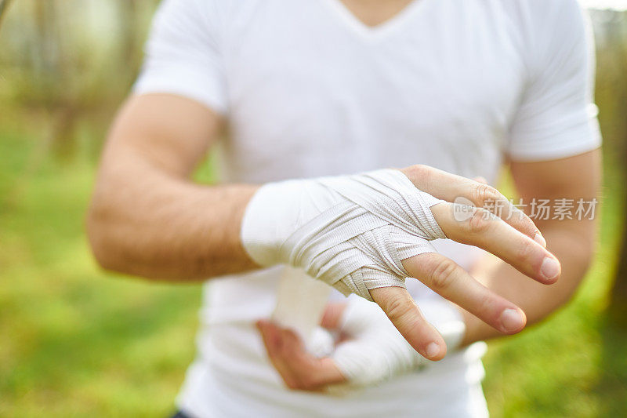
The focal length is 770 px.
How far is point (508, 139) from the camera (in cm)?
76.7
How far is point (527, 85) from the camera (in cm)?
72.0
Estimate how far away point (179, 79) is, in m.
0.745
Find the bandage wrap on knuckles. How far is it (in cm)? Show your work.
Location: (342, 227)
Edge pixels: (243, 227), (440, 229)
Apparent span = √((440 − 243)² + (229 − 227)²) = 197 px
True span ≈ 13.5 cm
Distance = focal length × true span ÷ apparent span = 770 × 13.5 ÷ 197 = 52.8 cm
